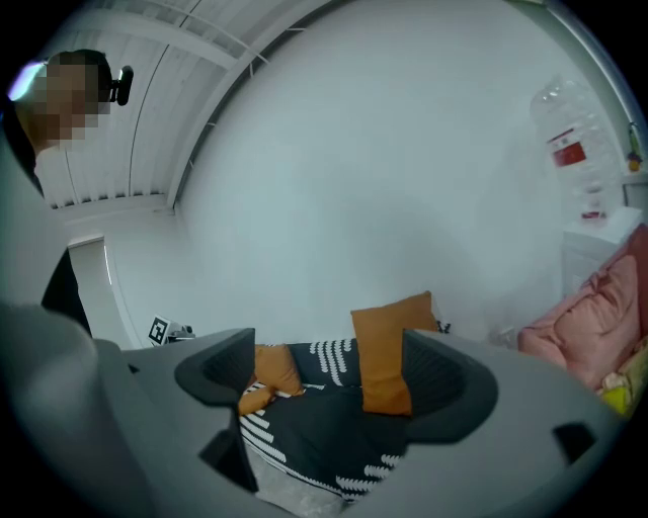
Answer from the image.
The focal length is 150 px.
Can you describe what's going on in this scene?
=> This is a fisheye view of a white-walled room with a beamed ceiling, with part of a grey gripper in the foreground. Orange cushions rest on a dark cover with white patterns, and there are soft pink items on the right. A person with a blurred face is at the upper left.
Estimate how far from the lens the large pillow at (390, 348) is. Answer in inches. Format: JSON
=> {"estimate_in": 21.1}
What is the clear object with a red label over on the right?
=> It looks like a large, clear plastic bottle.
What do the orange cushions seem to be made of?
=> They seem to be covered in soft fabric.
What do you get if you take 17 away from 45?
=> Taking 17 away from 45 leaves 28.
